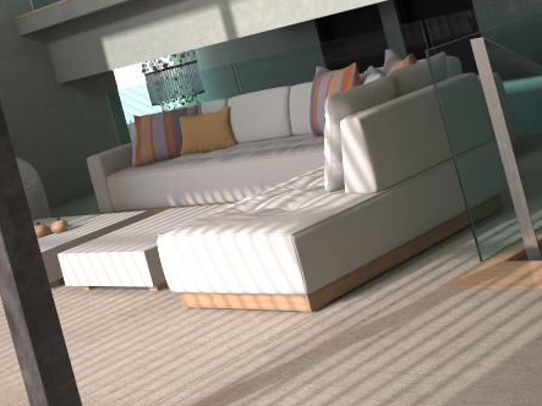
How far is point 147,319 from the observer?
18.1 feet

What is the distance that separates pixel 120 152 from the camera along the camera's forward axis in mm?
8913

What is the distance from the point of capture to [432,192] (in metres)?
5.36

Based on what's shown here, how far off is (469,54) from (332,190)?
95cm

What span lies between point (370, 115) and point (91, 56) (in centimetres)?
595

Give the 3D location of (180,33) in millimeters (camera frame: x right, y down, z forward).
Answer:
(-801, -1492, 9467)

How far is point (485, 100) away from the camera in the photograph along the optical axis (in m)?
5.05

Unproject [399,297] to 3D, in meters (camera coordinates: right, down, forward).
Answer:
(0.55, 0.40, 4.75)

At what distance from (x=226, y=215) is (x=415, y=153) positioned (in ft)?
3.21

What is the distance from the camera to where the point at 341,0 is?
8.03m

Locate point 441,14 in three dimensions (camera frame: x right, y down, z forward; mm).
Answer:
(1536, -1694, 9647)

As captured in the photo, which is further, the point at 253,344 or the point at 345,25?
the point at 345,25

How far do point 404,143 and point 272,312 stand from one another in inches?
40.5

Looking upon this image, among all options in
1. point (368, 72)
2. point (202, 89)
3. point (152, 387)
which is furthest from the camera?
point (202, 89)

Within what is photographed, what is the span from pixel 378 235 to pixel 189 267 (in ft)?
3.07

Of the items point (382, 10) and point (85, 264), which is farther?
point (382, 10)

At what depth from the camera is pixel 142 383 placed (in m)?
4.53

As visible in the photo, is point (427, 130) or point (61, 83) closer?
point (427, 130)

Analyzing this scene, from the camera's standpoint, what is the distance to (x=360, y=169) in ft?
16.9

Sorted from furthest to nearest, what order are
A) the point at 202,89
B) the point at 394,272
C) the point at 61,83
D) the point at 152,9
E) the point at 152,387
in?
the point at 61,83 → the point at 202,89 → the point at 152,9 → the point at 394,272 → the point at 152,387

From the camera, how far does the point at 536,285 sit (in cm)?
441

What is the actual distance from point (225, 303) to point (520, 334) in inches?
68.0

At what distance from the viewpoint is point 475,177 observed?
496cm
